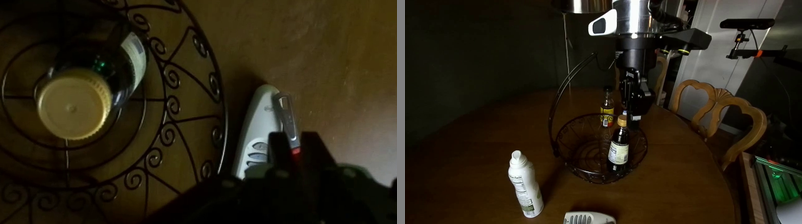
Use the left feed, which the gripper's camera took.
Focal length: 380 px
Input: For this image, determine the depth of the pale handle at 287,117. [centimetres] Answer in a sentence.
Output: The depth of the pale handle at 287,117 is 41.8 centimetres.
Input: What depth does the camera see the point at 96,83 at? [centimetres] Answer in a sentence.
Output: Seen from the camera, the point at 96,83 lies at a depth of 19.3 centimetres.
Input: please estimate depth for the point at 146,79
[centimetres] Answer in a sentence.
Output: The point at 146,79 is at a depth of 41.2 centimetres.
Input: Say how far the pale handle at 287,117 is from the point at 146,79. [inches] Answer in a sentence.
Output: As the crow flies, the pale handle at 287,117 to the point at 146,79 is 6.3 inches.
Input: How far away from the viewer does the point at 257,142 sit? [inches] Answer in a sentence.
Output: From where the picture was taken, the point at 257,142 is about 17.2 inches away.
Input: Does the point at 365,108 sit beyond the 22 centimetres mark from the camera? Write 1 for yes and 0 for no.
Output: 1
